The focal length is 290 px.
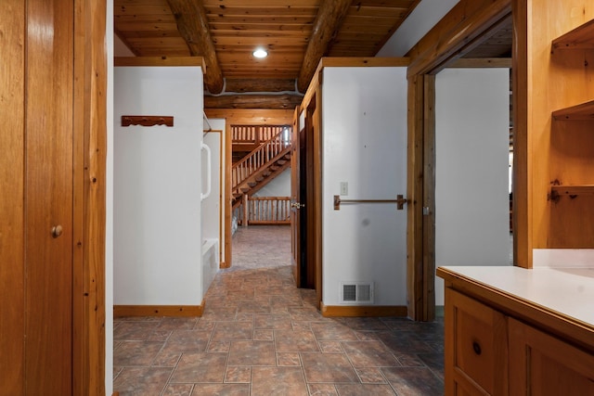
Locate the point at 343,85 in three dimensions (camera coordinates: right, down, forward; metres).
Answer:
(0.43, -1.02, 2.62)

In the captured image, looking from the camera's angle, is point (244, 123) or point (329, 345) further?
point (244, 123)

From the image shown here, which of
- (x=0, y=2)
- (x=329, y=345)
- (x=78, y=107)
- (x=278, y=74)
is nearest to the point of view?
(x=0, y=2)

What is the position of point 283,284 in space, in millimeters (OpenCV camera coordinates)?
(-168, 1076, 3580)

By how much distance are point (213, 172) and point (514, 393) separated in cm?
398

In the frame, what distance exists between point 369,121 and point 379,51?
1334mm

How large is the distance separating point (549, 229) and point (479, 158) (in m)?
1.49

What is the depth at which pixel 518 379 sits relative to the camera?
845 millimetres

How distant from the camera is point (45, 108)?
1087 millimetres

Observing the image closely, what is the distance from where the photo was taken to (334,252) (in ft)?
8.68

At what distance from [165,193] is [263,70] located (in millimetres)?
2428

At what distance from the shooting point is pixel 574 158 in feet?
4.27

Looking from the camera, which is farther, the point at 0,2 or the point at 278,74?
the point at 278,74

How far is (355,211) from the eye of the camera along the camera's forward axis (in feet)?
8.67

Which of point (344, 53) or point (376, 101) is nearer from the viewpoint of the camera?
point (376, 101)

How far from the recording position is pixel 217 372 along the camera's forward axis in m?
1.78

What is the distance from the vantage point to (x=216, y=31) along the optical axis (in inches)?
120

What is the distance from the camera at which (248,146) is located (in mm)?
10711

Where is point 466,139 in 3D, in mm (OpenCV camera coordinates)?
(1536, -530, 2605)

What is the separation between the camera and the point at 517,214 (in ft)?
4.52

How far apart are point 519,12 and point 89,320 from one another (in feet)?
7.94

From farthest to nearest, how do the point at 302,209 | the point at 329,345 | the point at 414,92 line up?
the point at 302,209, the point at 414,92, the point at 329,345

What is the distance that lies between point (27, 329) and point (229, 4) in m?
2.72
